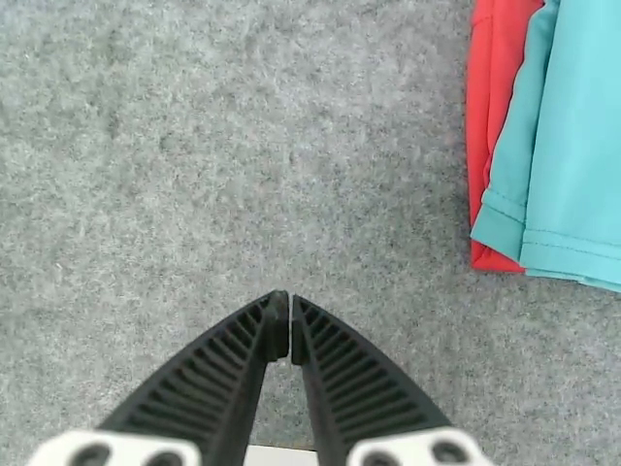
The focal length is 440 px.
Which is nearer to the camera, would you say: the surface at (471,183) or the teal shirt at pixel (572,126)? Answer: the teal shirt at pixel (572,126)
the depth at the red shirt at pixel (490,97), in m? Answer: around 0.237 m
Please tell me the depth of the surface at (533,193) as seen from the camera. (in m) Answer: around 0.212 m
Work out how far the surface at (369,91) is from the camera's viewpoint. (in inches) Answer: around 9.8 in
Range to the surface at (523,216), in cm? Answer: around 21.5 cm
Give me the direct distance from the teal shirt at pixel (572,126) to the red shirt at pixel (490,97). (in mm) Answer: around 45 mm
